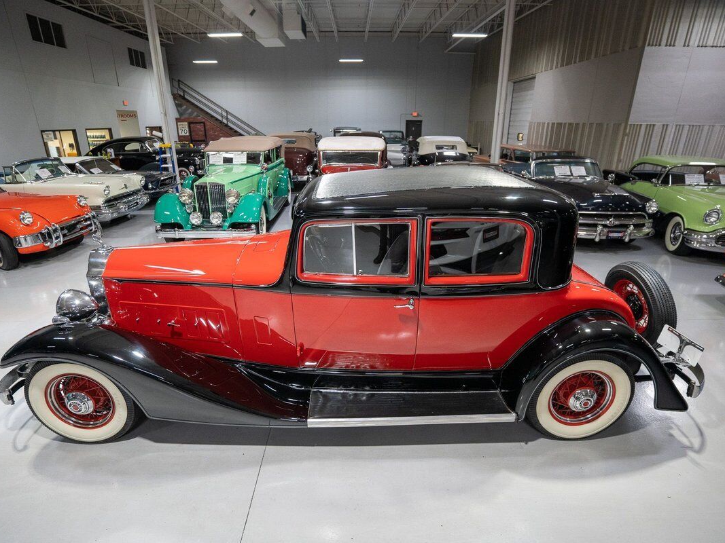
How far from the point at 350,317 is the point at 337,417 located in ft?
1.98

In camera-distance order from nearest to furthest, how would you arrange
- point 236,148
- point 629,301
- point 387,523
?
point 387,523 < point 629,301 < point 236,148

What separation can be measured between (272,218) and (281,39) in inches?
496

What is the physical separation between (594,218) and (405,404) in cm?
547

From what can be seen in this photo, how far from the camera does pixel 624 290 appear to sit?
3.44 metres

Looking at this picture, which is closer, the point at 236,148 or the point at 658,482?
the point at 658,482

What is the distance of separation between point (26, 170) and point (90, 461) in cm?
786

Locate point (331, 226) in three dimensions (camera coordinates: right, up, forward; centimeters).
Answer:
(-19, 27, 233)

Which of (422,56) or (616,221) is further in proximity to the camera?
(422,56)

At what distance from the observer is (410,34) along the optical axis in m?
20.5

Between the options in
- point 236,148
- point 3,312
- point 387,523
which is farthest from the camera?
point 236,148

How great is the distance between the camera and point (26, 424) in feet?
8.83

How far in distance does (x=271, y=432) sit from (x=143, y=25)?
70.3ft

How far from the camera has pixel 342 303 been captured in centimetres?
239

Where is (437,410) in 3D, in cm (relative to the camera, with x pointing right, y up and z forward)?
(46, -86, 238)

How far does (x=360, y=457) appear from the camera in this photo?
97.5 inches

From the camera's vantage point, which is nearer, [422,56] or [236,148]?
[236,148]

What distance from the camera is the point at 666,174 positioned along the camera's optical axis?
7.02 metres

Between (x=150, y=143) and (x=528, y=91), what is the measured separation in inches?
600

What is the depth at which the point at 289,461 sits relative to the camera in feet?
7.98

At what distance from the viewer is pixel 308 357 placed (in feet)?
8.60

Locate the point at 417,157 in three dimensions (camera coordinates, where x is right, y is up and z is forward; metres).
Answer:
(1.80, 3.74, 12.64)

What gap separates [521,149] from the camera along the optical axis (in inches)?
393
